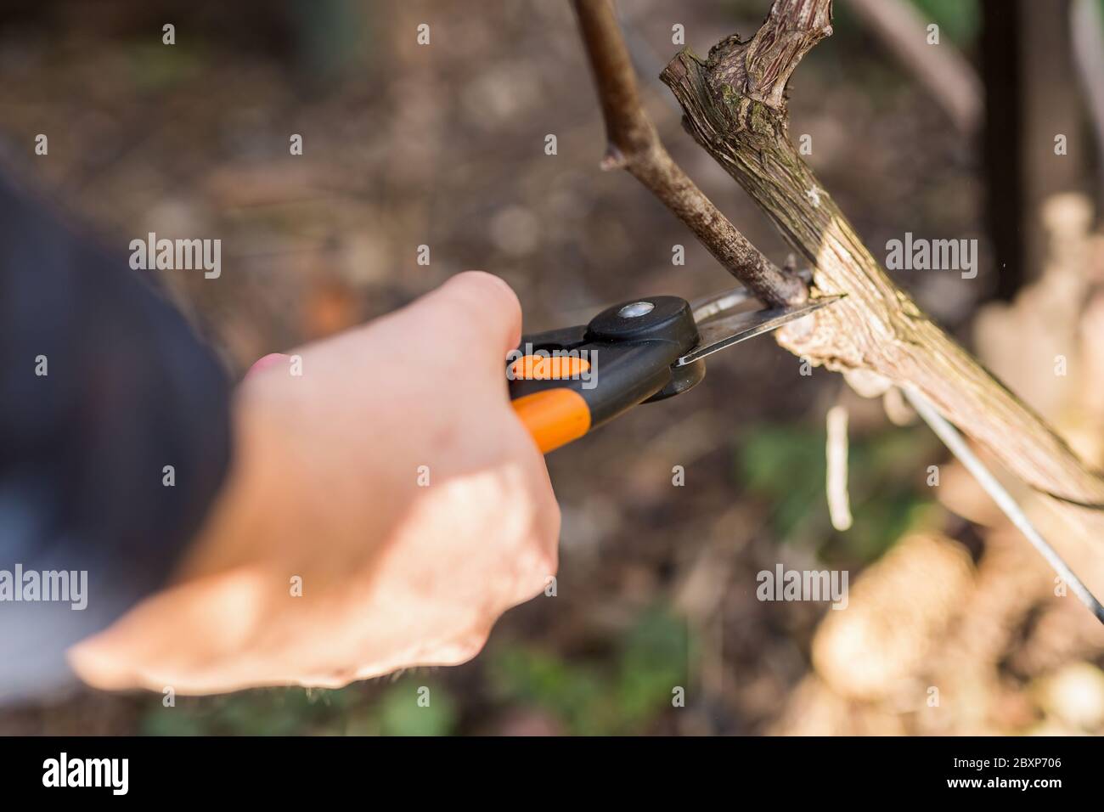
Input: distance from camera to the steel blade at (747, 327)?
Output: Looks like 34.1 cm.
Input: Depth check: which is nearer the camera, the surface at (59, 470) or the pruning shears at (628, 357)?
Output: The surface at (59, 470) is nearer the lens.
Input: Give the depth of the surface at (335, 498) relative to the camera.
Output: Approximately 27.9 cm.
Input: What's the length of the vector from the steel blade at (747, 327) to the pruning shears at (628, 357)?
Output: Roughly 3.1 cm.
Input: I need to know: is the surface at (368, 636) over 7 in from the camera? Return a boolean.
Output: true
